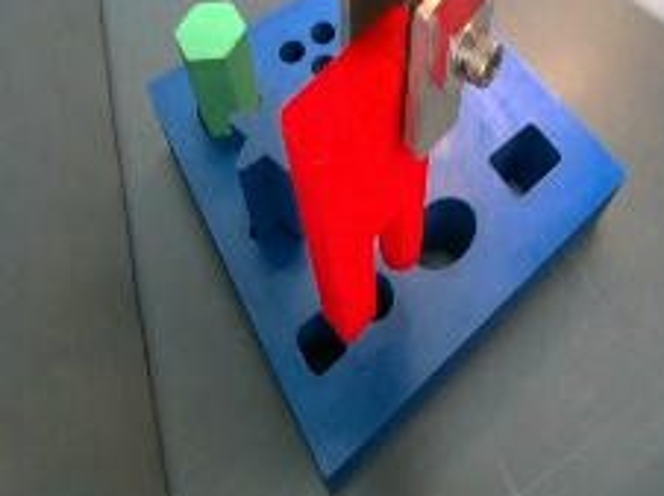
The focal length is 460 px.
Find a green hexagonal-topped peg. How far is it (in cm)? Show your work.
Pixel: (210, 63)
Edges: (188, 77), (250, 59)
Apparent span = sqrt((250 - 188)^2 + (77 - 59)^2) = 65 px
True span ≈ 3.6 cm
Depth = focal length * true span / apparent span = 460 * 3.6 / 65 = 25.5 cm
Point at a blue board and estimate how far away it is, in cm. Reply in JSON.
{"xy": [545, 224], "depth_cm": 27.4}
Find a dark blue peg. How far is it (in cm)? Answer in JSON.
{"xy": [271, 195], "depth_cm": 25.1}
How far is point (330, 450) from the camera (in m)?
0.219
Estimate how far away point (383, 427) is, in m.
0.230
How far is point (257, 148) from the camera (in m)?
0.231
